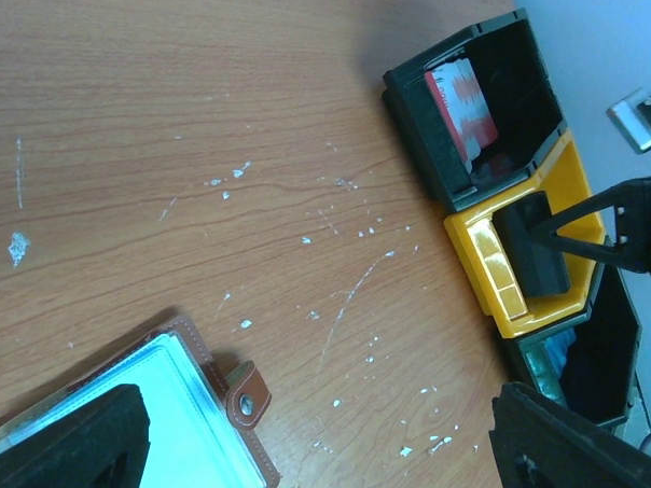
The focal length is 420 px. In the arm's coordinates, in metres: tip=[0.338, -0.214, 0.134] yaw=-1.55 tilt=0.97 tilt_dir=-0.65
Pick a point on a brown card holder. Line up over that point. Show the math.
Brown card holder: at (243, 392)
Going straight down, the gripper lands at: (142, 393)
Gap right in the image ≈ 0.041 m
Gap up in the image ≈ 0.000 m
Image right, in the arm's axes = (cos(yaw), sin(yaw)) = (cos(-1.55), sin(-1.55)) = (0.021, -1.000)
Image up, in the arm's axes = (-sin(yaw), cos(yaw)) = (1.000, 0.021)
Move = gap right * image right + gap up * image up = 0.041 * (0.021, -1.000) + 0.000 * (1.000, 0.021) = (0.001, -0.041) m
New position = tip + move = (0.338, -0.214) + (0.001, -0.041) = (0.339, -0.255) m
Distance to move = sqrt(0.001^2 + (-0.041)^2) = 0.041 m
Lined up before moving (within 0.02 m)? 0.041 >= 0.02, so no
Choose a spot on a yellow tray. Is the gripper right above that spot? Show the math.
Yellow tray: at (517, 315)
Going straight down, the gripper lands at: (142, 393)
Gap right in the image ≈ 0.296 m
Gap up in the image ≈ 0.055 m
Image right, in the arm's axes = (cos(yaw), sin(yaw)) = (cos(-1.55), sin(-1.55)) = (0.021, -1.000)
Image up, in the arm's axes = (-sin(yaw), cos(yaw)) = (1.000, 0.021)
Move = gap right * image right + gap up * image up = 0.296 * (0.021, -1.000) + 0.055 * (1.000, 0.021) = (0.061, -0.295) m
New position = tip + move = (0.338, -0.214) + (0.061, -0.295) = (0.399, -0.509) m
Distance to move = sqrt(0.061^2 + (-0.295)^2) = 0.301 m
Lined up (within 0.02 m)? 0.301 >= 0.02, so no
